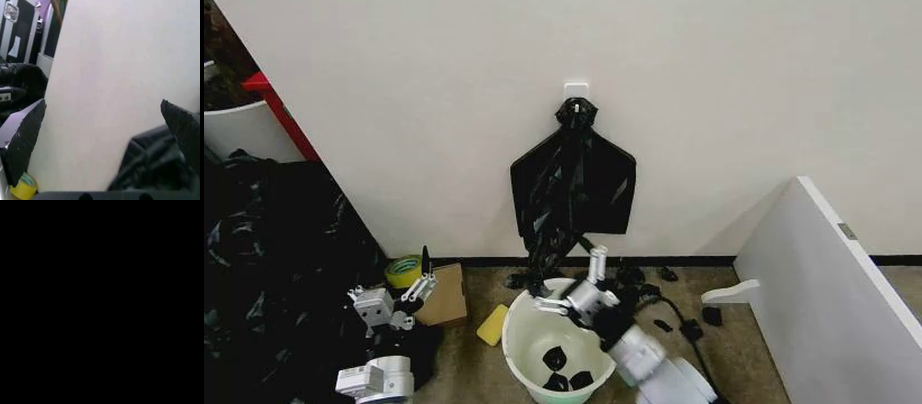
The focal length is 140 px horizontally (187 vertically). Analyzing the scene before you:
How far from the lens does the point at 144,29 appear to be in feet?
1.35

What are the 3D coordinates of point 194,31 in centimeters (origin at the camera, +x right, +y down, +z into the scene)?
(22.6, -12.3, 34.4)

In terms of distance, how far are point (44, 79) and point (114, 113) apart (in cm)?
45.2

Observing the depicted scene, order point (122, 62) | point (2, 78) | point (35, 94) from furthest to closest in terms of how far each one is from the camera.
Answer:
point (35, 94) > point (2, 78) > point (122, 62)

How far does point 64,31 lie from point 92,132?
0.37 metres

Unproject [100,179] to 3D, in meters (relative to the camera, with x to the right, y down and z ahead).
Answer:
(0.001, 0.197, 0.444)

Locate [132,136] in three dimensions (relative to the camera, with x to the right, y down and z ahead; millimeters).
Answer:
(93, 81, 403)

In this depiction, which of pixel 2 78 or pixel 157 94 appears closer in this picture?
pixel 157 94

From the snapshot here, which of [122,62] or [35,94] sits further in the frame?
[35,94]

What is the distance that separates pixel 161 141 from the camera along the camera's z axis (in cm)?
33.8

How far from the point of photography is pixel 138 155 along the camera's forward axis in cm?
36.4

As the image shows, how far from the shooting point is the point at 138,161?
0.36 meters

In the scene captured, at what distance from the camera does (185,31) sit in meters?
0.35

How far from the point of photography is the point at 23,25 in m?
0.97

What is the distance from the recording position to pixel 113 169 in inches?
16.70

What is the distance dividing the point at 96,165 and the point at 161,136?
220 mm

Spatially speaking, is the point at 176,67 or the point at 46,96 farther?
the point at 46,96

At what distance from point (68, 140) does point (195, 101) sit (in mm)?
424

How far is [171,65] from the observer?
1.199 feet

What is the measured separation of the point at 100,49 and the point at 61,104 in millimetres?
244

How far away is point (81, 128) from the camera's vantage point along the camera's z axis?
50.8 cm

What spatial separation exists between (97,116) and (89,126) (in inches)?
1.72

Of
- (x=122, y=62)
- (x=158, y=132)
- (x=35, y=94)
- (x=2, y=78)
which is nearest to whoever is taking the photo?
(x=158, y=132)
